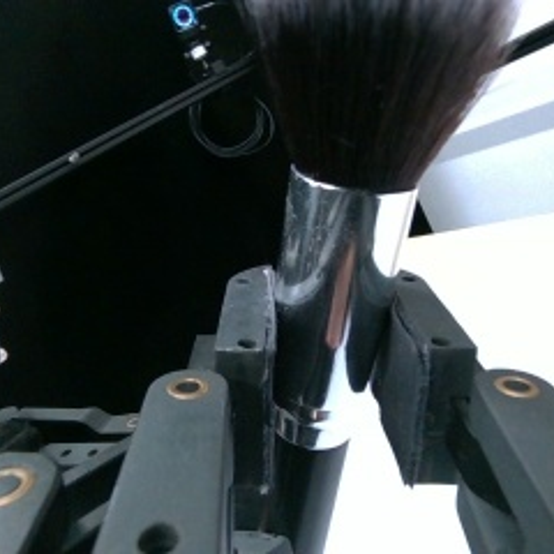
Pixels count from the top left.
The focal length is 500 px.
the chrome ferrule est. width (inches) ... 0.8
